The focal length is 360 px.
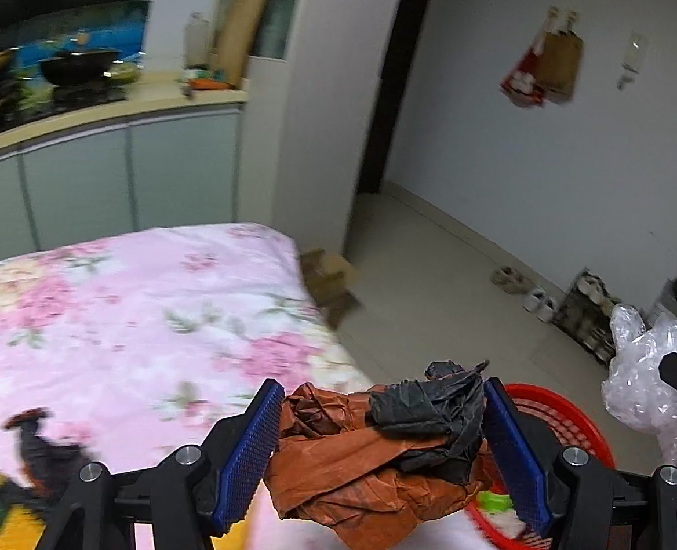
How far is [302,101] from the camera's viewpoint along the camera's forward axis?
91.1 centimetres

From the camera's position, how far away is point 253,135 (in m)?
1.060

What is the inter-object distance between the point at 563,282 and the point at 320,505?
2.052m

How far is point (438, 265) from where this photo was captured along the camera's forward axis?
1868 millimetres

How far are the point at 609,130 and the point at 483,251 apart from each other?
1074 mm

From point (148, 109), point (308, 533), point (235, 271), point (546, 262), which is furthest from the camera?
point (546, 262)

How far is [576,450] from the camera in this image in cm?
6.1

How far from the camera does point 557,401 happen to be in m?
0.339

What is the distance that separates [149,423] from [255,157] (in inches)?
38.34

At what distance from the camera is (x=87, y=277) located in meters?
0.356

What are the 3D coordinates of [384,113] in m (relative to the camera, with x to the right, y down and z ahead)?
(0.285, -1.088, 2.213)

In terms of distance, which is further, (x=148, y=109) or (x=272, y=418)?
(x=148, y=109)

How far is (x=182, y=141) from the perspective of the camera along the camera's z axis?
1012 millimetres

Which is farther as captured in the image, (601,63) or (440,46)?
(440,46)

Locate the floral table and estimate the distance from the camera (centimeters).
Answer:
[107, 317], 31.9 centimeters

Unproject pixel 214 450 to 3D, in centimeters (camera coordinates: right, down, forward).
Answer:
(-3.1, 4.1, 7.5)

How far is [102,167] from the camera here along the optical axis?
0.881 metres

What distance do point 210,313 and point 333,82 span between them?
0.830 metres
